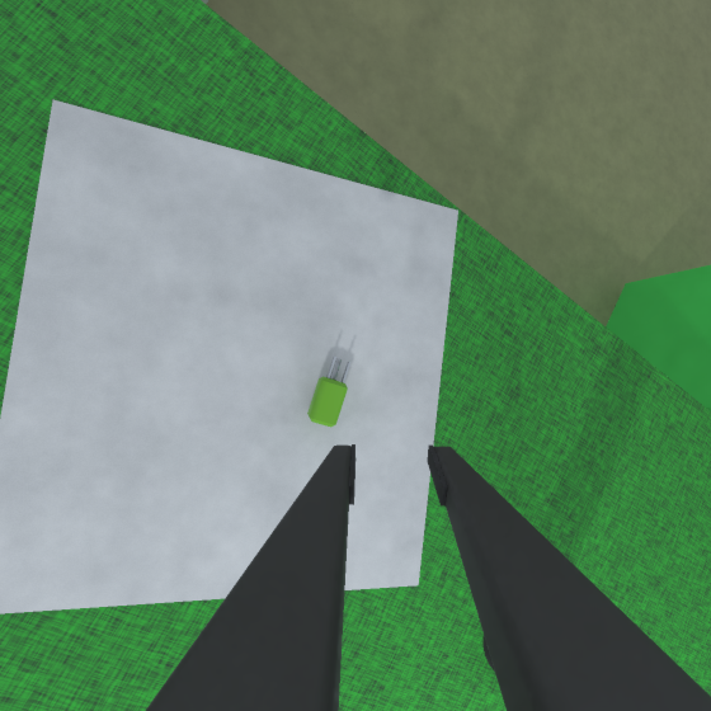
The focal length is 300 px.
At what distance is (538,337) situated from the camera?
1.039ft

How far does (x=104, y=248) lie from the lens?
21.9 centimetres

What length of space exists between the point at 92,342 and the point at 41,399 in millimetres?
50

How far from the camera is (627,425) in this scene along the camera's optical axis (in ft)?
1.135

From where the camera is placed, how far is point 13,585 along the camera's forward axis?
204 mm

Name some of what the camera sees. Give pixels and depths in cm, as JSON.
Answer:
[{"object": "plug", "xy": [329, 396], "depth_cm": 23.2}]

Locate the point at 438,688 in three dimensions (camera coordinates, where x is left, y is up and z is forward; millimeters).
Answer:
(-79, -318, 284)

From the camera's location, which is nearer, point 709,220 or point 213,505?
point 213,505

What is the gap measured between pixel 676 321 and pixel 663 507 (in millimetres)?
1101

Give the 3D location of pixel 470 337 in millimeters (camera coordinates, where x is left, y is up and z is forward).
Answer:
(-114, 18, 296)

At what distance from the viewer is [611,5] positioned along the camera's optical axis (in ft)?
4.393

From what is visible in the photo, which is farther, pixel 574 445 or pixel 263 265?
pixel 574 445

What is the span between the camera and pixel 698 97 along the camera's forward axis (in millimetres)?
1474

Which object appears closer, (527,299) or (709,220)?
(527,299)

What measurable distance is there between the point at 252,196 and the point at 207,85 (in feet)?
0.305

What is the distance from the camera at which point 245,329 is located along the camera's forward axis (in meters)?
0.242

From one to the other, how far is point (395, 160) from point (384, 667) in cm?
46.6

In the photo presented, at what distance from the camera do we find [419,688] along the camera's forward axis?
0.279 metres
